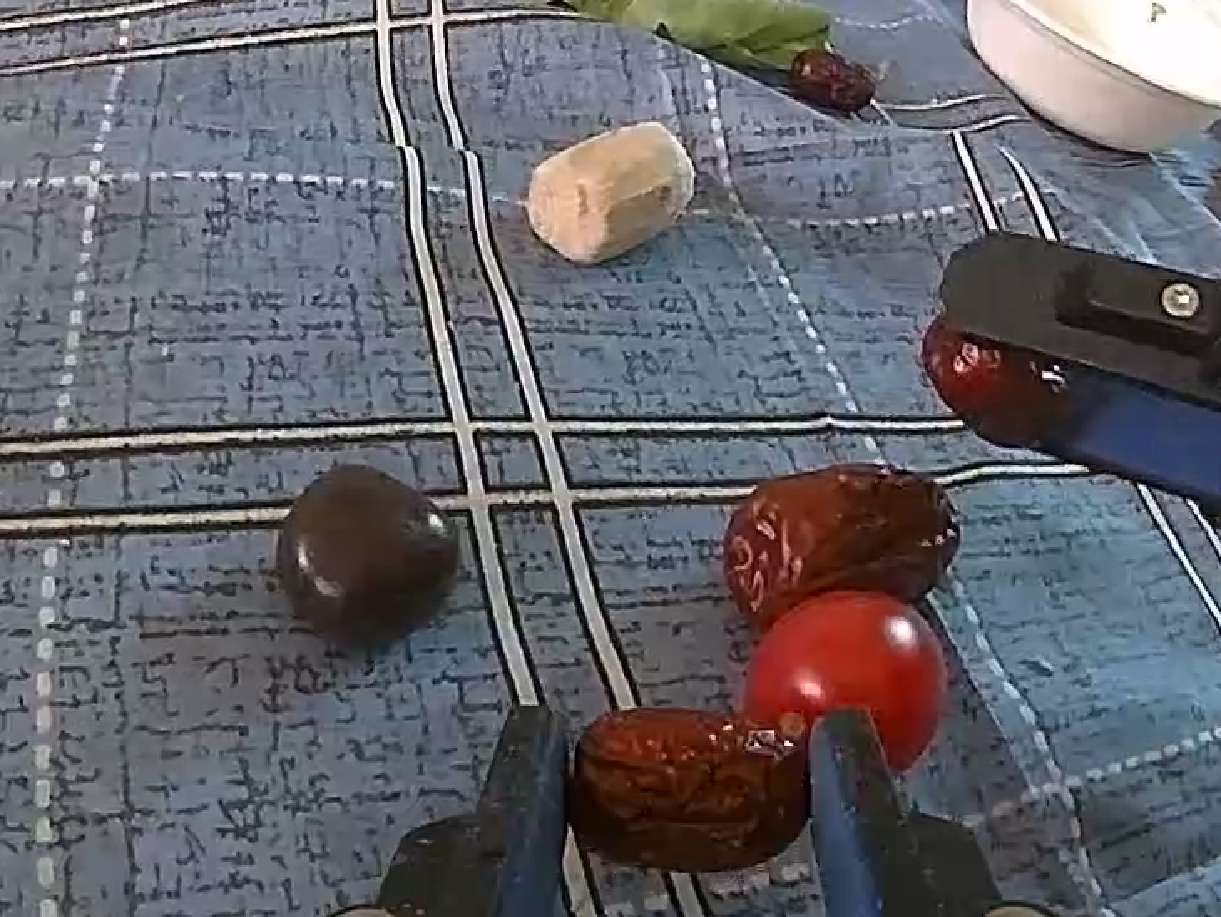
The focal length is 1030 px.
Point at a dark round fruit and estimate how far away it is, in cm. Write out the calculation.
Pixel: (363, 548)
Edges: (290, 510), (439, 610)
Span in pixels = √((439 - 290)² + (610 - 510)²) = 179 px
True span ≈ 2.6 cm
Distance from the camera = focal length × true span / span in pixels = 1030 × 2.6 / 179 = 15.0 cm
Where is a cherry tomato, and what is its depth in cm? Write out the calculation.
Pixel: (843, 680)
Edges: (760, 636), (945, 700)
Span in pixels = √((945 - 760)² + (700 - 636)²) = 196 px
True span ≈ 2.8 cm
Distance from the camera = focal length × true span / span in pixels = 1030 × 2.8 / 196 = 14.7 cm
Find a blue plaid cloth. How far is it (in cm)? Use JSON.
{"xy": [24, 276], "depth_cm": 16.7}
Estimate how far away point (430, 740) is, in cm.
13.7
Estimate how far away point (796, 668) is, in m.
0.14
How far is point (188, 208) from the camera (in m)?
0.19
